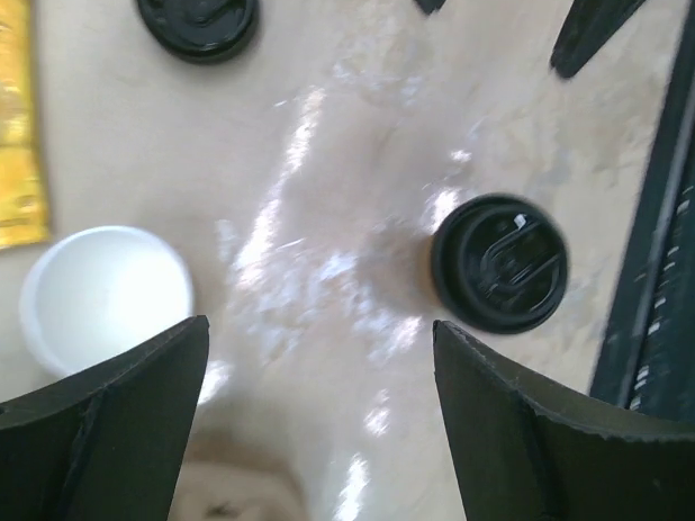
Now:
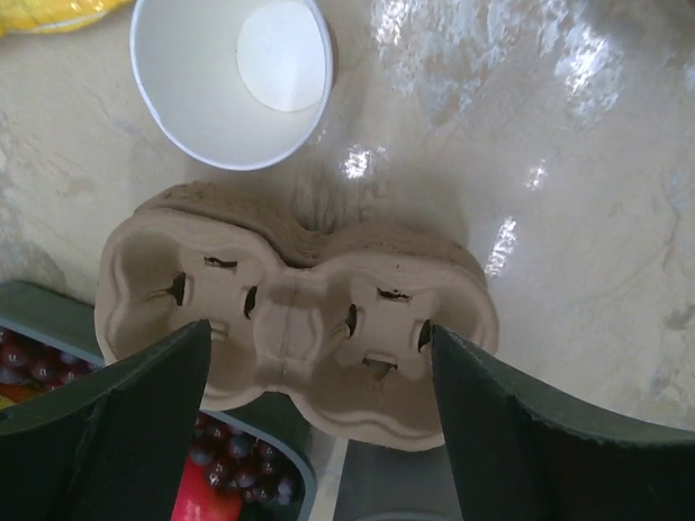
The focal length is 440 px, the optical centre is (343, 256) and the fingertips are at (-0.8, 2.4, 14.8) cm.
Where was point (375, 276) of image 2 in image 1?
[207, 488]
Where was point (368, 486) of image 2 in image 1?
out of view
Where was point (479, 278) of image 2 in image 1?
[298, 491]
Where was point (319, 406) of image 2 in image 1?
out of view
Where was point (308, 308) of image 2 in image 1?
out of view
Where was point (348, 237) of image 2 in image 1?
[194, 445]
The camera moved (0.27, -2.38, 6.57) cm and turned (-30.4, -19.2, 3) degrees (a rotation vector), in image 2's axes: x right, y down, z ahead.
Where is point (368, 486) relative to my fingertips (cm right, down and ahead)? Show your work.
In image 1: out of view, so can't triangulate
Depth by eye ≈ 24.4 cm
Right of the camera = (x − centre x) × depth / focal length = (368 − 343) × 24.4 / 440 = 1.4 cm
Down from the camera = (y − centre y) × depth / focal length = (486 − 256) × 24.4 / 440 = 12.8 cm
Offset = (right, down, depth) − fingertips = (1.4, 12.8, 24.4) − (-0.8, 2.4, 14.8) = (2.2, 10.4, 9.6) cm
If I closed now, would that point be between the fingertips? no
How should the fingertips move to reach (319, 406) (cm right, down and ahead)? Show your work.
In image 1: out of view, so can't triangulate
Depth by eye ≈ 23.8 cm
Right of the camera = (x − centre x) × depth / focal length = (319 − 343) × 23.8 / 440 = -1.3 cm
Down from the camera = (y − centre y) × depth / focal length = (406 − 256) × 23.8 / 440 = 8.1 cm
Offset = (right, down, depth) − fingertips = (-1.3, 8.1, 23.8) − (-0.8, 2.4, 14.8) = (-0.5, 5.7, 9.0) cm
If I closed now, would that point be between the fingertips? no
